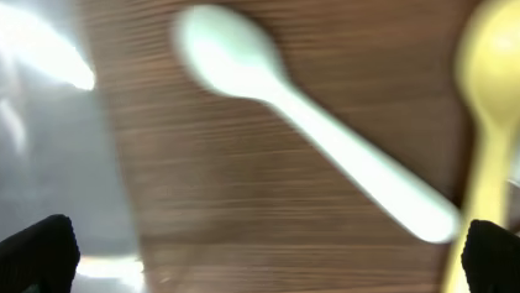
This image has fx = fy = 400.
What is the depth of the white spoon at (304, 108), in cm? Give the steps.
Actual size ~ 16.0 cm
Edge pixels: (177, 19), (458, 216)
Size in pixels = sqrt((458 - 177)**2 + (216 - 19)**2) = 343 px
Distance from the camera = focal length * actual size / size in pixels = 400 * 16.0 / 343 = 18.7 cm
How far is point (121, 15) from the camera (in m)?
0.193
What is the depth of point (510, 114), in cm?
17.1
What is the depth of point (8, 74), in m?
0.204
